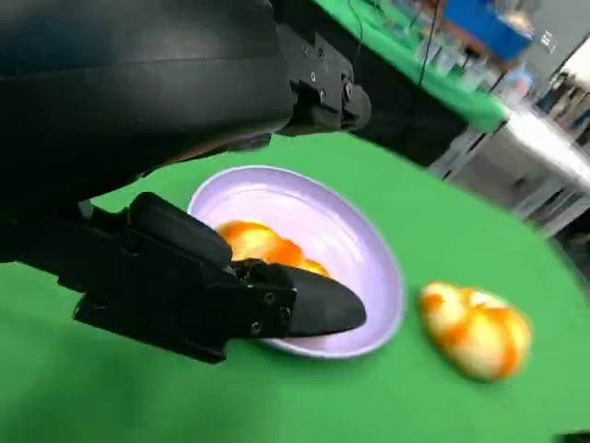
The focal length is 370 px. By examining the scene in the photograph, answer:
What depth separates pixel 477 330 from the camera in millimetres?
315

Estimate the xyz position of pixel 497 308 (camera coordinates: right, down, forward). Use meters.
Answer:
(0.192, 0.084, 0.351)

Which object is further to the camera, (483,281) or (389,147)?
(389,147)

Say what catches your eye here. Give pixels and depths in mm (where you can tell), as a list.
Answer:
- lavender plate (369, 240): 376 mm
- round orange-and-white bread (263, 244)

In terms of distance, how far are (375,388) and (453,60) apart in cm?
97.8

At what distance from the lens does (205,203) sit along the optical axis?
0.303 meters

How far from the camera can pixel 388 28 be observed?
3.616 ft

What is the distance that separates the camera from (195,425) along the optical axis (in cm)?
19.8

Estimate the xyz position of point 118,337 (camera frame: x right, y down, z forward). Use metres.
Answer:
(-0.107, 0.068, 0.213)

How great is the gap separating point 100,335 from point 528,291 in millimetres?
514

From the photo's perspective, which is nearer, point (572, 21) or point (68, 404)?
point (68, 404)

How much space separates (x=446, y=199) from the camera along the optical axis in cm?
59.1

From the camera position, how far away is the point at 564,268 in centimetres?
61.1

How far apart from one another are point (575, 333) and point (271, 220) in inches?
16.89

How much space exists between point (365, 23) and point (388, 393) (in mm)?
1027

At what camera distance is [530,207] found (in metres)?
1.336

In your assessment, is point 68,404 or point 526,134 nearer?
point 68,404

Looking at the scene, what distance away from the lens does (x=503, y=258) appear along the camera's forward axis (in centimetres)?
52.8
